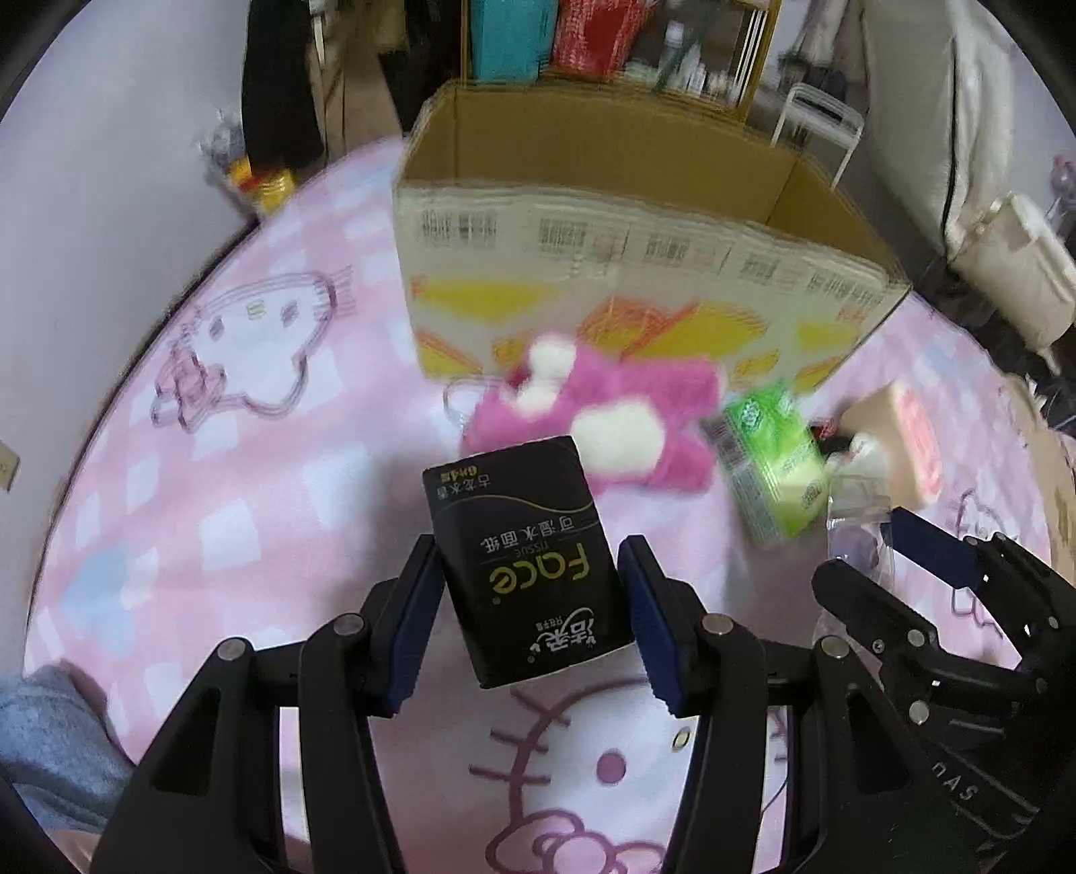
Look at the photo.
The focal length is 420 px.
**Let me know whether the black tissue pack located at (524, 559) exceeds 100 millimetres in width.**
No.

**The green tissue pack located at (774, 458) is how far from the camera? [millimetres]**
Roughly 177 millimetres.

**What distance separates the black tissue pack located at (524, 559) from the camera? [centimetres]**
I'd estimate 10.4 centimetres.

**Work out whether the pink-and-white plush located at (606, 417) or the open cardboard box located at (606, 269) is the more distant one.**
The pink-and-white plush.

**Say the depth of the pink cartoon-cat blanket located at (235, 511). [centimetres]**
About 16.7 centimetres from the camera.

